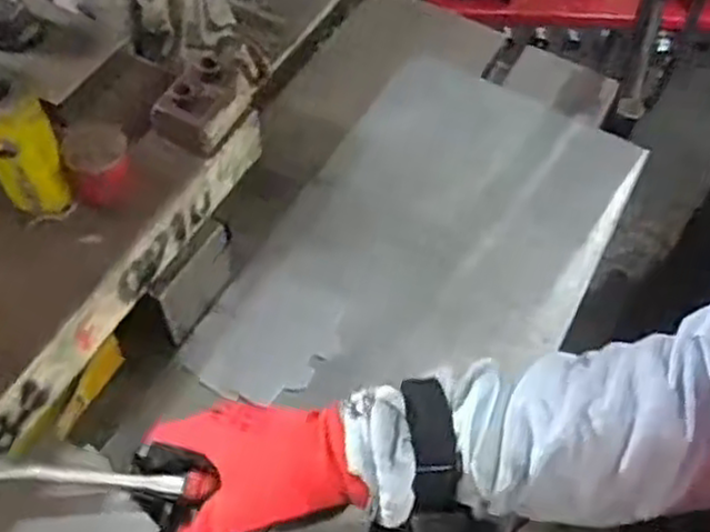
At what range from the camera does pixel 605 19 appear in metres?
1.244

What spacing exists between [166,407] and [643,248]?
165.9cm

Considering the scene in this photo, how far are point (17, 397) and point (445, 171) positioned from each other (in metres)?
0.419

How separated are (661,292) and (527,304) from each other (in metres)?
1.533

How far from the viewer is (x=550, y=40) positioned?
4.248 ft

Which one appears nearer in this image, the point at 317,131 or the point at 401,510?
the point at 401,510

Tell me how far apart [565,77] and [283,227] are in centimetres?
33.2

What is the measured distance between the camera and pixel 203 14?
79.7cm

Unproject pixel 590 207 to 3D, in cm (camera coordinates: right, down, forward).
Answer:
(21.9, -5.5, 71.9)

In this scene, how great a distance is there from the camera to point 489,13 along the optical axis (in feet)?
4.096

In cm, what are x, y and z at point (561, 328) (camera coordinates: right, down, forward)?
(17.4, 5.3, 65.7)

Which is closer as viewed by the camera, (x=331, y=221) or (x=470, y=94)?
(x=331, y=221)

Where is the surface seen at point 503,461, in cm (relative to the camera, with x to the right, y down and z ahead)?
(7.6, 9.9, 39.9)

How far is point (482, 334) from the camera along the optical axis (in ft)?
2.135

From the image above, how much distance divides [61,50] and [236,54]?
0.421ft

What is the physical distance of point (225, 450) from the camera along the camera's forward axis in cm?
41.8

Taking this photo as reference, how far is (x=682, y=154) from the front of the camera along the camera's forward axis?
1.854 m

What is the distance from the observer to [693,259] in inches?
79.07

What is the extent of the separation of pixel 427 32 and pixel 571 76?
161mm

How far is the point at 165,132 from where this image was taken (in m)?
0.551

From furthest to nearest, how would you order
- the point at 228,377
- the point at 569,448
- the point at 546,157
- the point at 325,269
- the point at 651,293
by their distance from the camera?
the point at 651,293, the point at 546,157, the point at 325,269, the point at 228,377, the point at 569,448

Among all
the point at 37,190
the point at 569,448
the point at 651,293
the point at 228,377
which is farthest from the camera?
the point at 651,293

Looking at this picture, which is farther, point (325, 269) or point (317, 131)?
point (317, 131)
